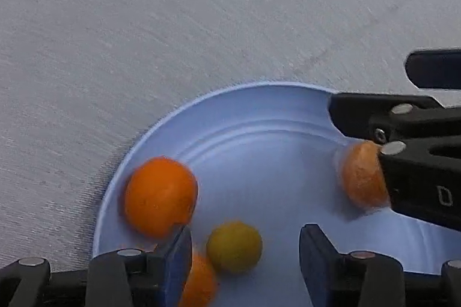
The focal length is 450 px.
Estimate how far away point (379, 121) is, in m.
0.155
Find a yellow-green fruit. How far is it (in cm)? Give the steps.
Pixel: (235, 247)
Opposite edges: (205, 247), (262, 247)
Span in the image = 262 - 205 = 57 px
True span ≈ 2.8 cm
Distance from the camera = focal length × true span / span in the image = 450 × 2.8 / 57 = 22.1 cm
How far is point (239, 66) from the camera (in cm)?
28.5
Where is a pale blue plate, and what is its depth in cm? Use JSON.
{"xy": [259, 120], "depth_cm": 25.5}
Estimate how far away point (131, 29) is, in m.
0.286
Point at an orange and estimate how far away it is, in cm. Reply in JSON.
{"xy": [359, 175], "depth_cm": 22.8}
